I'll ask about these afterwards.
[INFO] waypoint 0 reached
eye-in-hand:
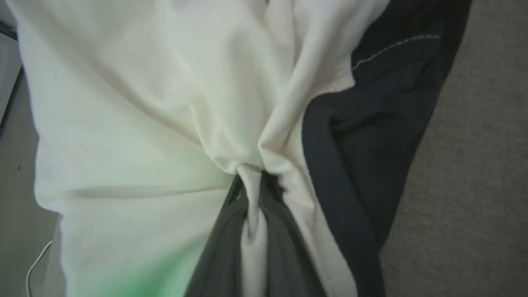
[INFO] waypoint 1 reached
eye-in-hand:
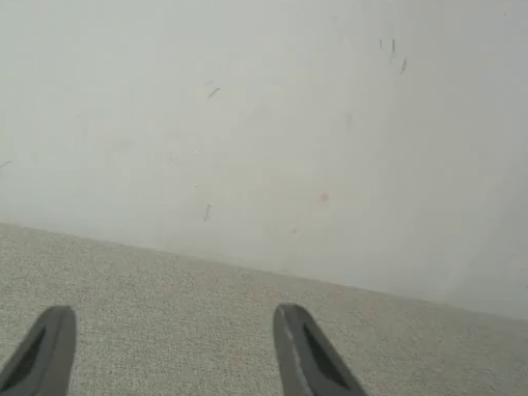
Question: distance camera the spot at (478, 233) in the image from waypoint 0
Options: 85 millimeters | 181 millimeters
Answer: 85 millimeters

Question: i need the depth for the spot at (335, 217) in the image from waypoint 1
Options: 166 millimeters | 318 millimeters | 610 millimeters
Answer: 610 millimeters

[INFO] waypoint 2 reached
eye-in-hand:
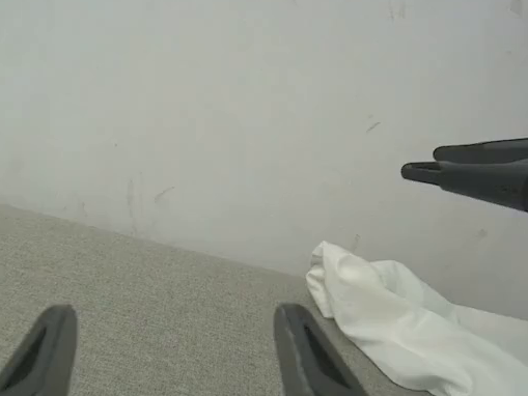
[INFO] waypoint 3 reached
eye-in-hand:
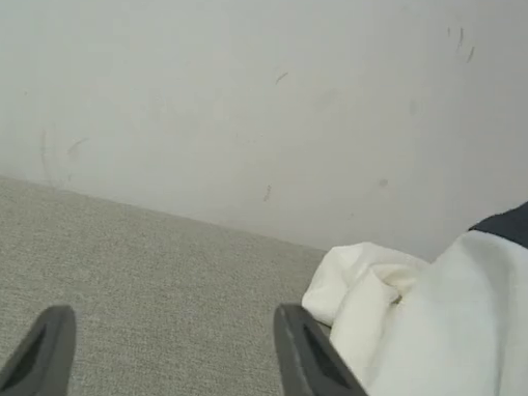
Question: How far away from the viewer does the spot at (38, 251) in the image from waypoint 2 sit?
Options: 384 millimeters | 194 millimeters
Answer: 384 millimeters

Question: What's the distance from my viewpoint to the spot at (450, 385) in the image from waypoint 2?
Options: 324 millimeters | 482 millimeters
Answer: 324 millimeters

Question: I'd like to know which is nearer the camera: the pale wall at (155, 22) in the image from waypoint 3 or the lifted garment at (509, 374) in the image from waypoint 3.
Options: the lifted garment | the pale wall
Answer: the lifted garment

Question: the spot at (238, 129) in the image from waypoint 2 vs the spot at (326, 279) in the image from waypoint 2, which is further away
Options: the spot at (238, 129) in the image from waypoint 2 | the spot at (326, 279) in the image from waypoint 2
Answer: the spot at (238, 129) in the image from waypoint 2

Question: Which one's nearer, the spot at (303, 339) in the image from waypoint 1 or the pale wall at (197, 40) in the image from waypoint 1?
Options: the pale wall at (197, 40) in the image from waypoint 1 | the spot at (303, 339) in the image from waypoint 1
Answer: the spot at (303, 339) in the image from waypoint 1

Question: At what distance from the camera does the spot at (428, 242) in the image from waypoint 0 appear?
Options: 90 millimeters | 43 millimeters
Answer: 90 millimeters

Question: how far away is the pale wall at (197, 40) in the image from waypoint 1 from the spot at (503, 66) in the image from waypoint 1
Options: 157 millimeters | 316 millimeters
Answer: 316 millimeters

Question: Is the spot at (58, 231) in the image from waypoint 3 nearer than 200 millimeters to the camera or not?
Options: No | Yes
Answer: No

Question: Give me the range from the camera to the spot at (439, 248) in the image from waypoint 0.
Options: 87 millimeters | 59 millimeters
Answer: 87 millimeters

